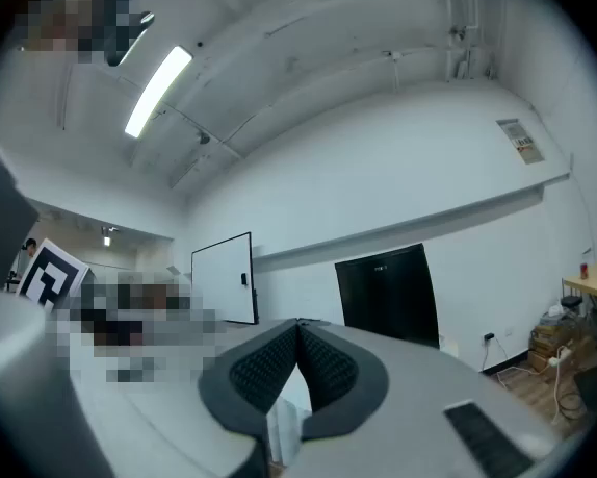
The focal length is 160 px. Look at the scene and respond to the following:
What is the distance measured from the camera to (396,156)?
3.795ft

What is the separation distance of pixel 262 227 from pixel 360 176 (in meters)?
1.108

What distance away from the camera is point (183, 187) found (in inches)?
106.29

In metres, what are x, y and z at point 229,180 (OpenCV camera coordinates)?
(-1.076, -0.912, 2.240)

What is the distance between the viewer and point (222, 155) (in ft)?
7.193

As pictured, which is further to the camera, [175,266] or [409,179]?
[175,266]

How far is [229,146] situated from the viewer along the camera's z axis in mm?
2000

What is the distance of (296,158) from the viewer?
1671mm

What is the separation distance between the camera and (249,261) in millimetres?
1461

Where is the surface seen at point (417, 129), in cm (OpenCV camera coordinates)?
(112.4, -103.2, 109.0)

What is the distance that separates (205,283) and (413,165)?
2517mm

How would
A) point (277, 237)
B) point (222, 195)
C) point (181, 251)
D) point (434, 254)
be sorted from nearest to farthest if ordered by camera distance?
point (434, 254), point (277, 237), point (222, 195), point (181, 251)

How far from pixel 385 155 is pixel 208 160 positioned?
2.559 meters

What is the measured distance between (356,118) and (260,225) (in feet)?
5.283

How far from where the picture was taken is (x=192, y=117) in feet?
5.125

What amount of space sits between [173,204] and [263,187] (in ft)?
7.430

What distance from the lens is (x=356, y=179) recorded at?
4.261 feet

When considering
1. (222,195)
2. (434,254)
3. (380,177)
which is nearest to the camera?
(434,254)

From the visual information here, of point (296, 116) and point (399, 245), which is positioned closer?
point (399, 245)

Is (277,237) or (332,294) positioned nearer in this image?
(332,294)

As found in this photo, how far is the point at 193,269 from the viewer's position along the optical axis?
76.12 inches

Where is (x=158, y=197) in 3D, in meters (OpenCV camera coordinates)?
(-2.695, -0.812, 2.364)

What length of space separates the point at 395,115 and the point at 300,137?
3.639 ft
